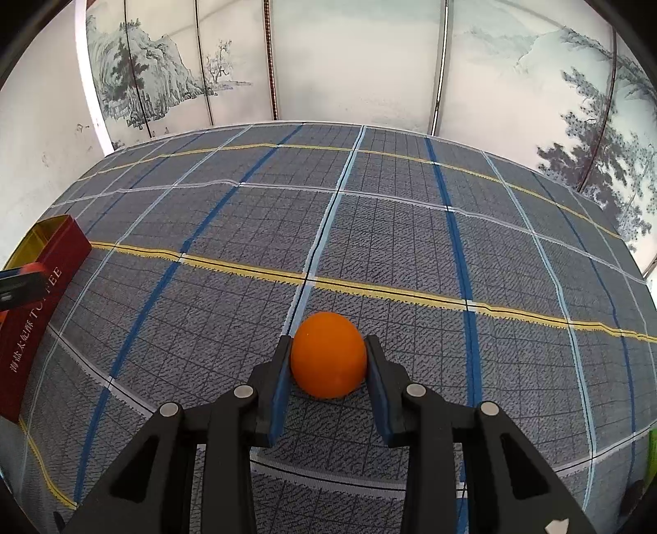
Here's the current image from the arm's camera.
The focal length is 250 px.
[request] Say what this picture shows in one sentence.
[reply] A black two-fingered gripper is at an orange ball-like object on a dark plaid cloth, with a painted landscape in the background.
[request] distance from the orange fruit seen at x=328, y=355 to the spot at pixel x=358, y=254? Round it.
[reply] roughly 9 centimeters
[request] depth from camera for the orange fruit seen at x=328, y=355
Round it.
[reply] roughly 10 centimeters
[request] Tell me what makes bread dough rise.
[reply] Yeast, which gives off gas.
[request] Please give distance of the spot at pixel x=316, y=449 from the spot at pixel x=256, y=201. Round it.
[reply] roughly 20 centimeters
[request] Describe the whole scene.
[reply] A dark grey plaid cloth with blue, white and yellow lines covers the surface, and a round orange object sits between two black gripper fingers. A dark red box with a yellowish inside stands at the left edge. Behind the cloth are pale panels painted with trees and mountains.
[request] If you stretched a string from the spot at pixel x=401, y=238 straight to the spot at pixel x=428, y=213, how long would it be? Round it.
[reply] roughly 5 centimeters
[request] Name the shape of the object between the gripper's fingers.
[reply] It is round, like a ball.
